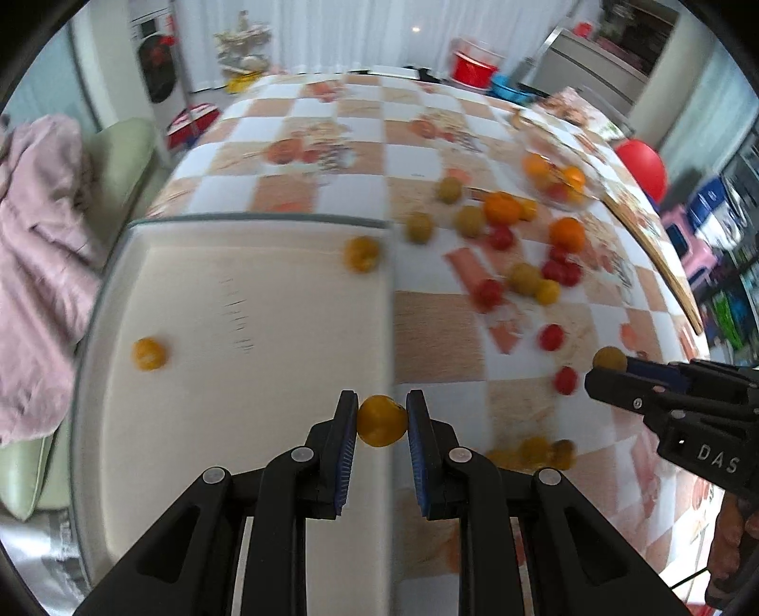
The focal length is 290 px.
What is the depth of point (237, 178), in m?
0.24
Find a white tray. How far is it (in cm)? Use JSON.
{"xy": [247, 427], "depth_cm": 15.3}
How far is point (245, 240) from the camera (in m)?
0.20
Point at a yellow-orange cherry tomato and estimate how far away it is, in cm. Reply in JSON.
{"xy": [381, 421], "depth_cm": 11.0}
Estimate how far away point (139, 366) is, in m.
0.14
